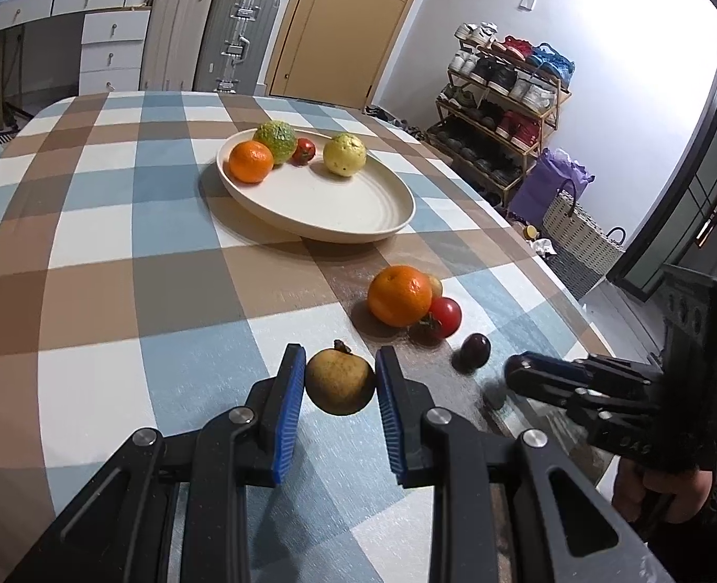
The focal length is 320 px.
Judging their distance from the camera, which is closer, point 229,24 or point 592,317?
point 229,24

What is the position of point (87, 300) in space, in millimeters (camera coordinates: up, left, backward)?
(-9, 161, -142)

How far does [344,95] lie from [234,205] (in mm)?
2554

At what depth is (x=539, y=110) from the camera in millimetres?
1206

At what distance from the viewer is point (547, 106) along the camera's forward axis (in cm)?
119.2

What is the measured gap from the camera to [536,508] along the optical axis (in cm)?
4.8

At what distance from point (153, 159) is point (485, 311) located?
356 millimetres

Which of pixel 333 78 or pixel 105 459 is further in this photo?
pixel 333 78

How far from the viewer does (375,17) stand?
1801 millimetres

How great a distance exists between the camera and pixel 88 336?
0.130 meters

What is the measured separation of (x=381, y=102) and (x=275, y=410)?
2886 mm

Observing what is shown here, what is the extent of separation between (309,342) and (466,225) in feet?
0.947

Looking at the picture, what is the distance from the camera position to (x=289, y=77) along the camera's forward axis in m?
1.954

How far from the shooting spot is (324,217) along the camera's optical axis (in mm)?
283

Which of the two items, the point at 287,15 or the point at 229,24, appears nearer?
the point at 229,24

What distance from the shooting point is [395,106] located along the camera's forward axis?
2.328m

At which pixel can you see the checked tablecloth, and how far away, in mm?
(102, 277), 157 mm

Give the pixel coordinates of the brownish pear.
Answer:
[341, 384]

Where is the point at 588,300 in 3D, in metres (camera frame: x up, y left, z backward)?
(-0.078, -1.413, -1.607)
